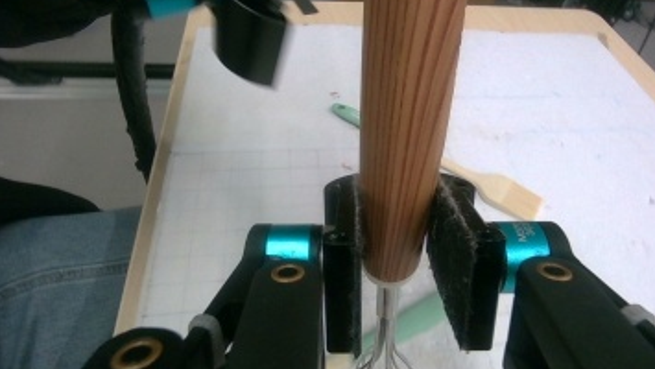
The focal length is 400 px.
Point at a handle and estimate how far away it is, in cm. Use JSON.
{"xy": [416, 0], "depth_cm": 7.1}
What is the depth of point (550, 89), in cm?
44.2
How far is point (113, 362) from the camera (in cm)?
5.2
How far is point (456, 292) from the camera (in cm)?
8.2
